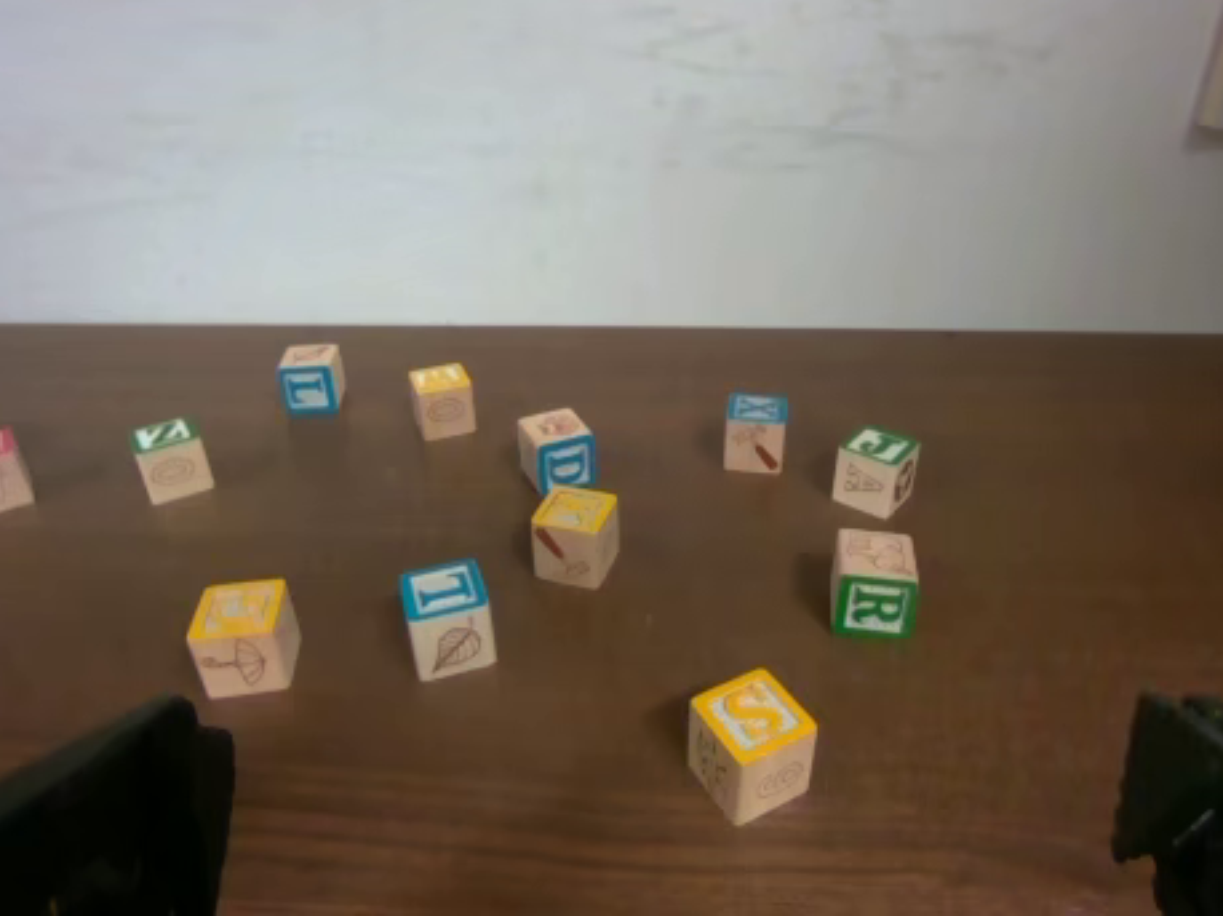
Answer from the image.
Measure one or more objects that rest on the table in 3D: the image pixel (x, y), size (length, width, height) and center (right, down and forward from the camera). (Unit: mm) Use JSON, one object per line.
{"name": "wooden alphabet block", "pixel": [751, 746], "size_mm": [32, 30, 32], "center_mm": [43, 96, 278]}
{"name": "wooden alphabet block", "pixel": [444, 607], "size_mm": [31, 24, 34], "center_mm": [-62, 63, 334]}

